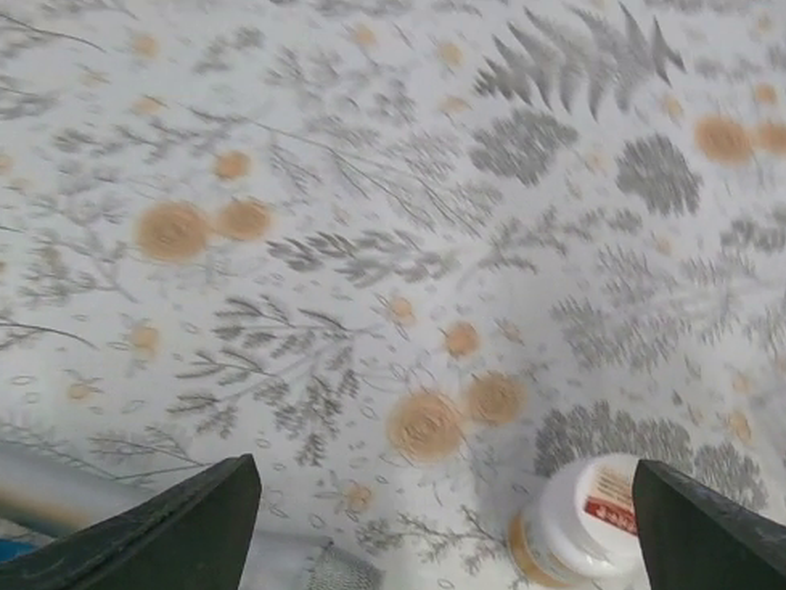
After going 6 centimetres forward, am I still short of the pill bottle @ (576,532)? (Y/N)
N
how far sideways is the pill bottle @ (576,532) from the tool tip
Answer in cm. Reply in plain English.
The TCP must translate sideways to align with the pill bottle @ (576,532), by 4.8 centimetres right.
